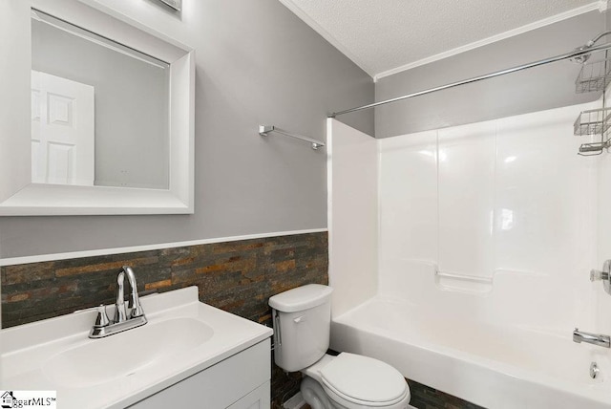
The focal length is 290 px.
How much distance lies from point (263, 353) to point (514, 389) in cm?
130

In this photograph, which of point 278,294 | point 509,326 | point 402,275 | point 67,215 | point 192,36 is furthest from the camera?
point 402,275

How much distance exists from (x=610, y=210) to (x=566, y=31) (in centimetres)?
129

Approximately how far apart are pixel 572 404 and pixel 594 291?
883 mm

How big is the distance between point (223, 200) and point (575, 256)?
7.35ft

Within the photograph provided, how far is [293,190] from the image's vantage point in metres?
1.85

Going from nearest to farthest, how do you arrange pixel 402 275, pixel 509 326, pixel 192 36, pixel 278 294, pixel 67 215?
pixel 67 215 < pixel 192 36 < pixel 278 294 < pixel 509 326 < pixel 402 275

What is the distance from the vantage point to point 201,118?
1.34 metres

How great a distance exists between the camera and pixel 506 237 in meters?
2.12

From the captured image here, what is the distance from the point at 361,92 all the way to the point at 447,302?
6.33ft

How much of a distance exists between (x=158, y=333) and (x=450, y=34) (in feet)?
8.58

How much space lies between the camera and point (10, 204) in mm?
829

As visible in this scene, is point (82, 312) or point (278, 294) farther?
point (278, 294)

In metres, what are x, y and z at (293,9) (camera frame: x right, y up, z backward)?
(-0.08, 1.25, -1.85)

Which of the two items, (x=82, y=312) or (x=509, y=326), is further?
(x=509, y=326)

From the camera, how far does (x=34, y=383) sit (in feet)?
2.38

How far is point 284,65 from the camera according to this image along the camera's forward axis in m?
1.80

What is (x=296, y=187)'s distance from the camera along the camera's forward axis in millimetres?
1876

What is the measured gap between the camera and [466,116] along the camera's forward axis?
2330mm

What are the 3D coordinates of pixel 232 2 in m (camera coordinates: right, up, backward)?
(-0.37, 1.04, -1.48)

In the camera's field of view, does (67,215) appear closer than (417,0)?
Yes

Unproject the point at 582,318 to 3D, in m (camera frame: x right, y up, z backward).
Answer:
(1.78, -0.73, -1.85)

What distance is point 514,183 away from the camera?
209 cm
